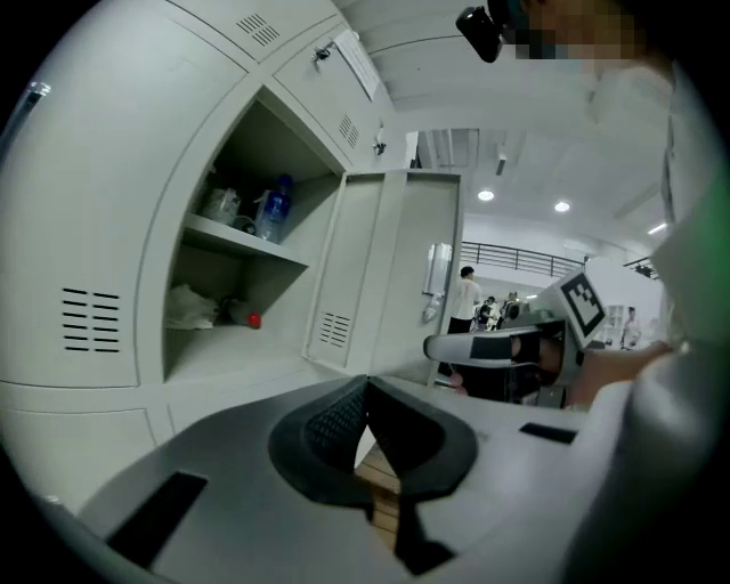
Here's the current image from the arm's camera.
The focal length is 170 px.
What depth does the camera see the jar located at (222, 205) at? Roughly is fine. Reply in plain English.
Depth: 28 cm.
Can you estimate how far the compartment floor located at (228, 349) is from the point at (335, 165)? Roughly is fine. Reply in plain English.
Roughly 43 cm in a straight line.
How far back from the lens is the compartment floor located at (228, 349)? Roughly is fine. Reply in plain English.
Roughly 27 cm.
What is the distance between the camera and the bottle located at (270, 210)? Roughly is fine. Reply in plain English.
The camera is 40 cm from the bottle located at (270, 210).
